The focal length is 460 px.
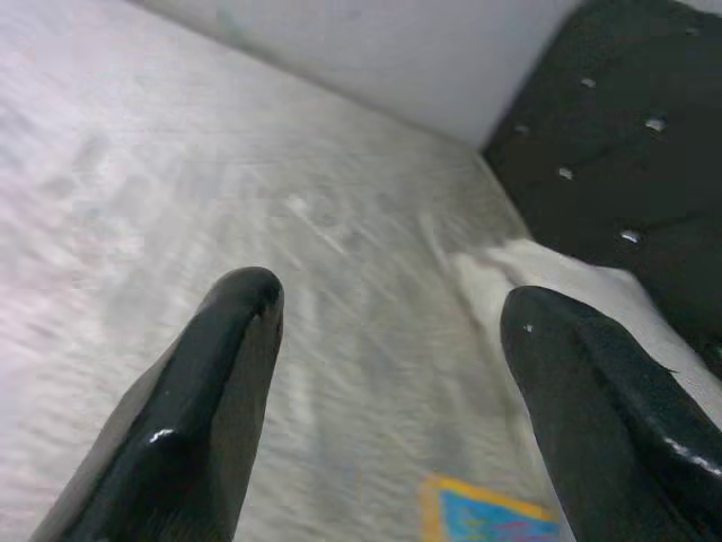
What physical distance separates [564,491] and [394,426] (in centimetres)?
47.0

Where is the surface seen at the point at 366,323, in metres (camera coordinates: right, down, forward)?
(0.003, 0.076, 0.638)

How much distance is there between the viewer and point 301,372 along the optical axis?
20.58 inches

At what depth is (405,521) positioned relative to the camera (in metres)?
0.446

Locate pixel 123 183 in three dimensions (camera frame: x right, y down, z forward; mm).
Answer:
(-332, -118, 629)

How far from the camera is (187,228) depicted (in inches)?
24.28

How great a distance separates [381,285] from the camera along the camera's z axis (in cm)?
72.3

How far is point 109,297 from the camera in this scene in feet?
1.583

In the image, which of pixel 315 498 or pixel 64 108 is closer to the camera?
pixel 315 498

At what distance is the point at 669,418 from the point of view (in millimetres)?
61

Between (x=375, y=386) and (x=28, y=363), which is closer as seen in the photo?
(x=28, y=363)

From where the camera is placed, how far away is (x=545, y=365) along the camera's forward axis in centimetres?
8.6

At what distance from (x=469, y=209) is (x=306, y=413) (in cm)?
75.8

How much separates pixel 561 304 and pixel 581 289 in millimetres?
656

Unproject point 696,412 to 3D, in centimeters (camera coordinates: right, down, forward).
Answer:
(4.6, 2.0, 6.2)

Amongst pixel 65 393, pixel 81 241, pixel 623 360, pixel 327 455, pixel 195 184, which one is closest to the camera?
pixel 623 360

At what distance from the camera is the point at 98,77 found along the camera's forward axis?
813 mm

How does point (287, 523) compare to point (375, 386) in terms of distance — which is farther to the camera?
point (375, 386)

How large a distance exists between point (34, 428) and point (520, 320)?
1.364 ft

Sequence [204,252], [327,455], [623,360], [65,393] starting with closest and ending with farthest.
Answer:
[623,360]
[65,393]
[327,455]
[204,252]

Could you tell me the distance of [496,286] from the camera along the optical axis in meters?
0.714

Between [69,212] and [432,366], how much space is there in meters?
0.503

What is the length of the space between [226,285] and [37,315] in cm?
44.7
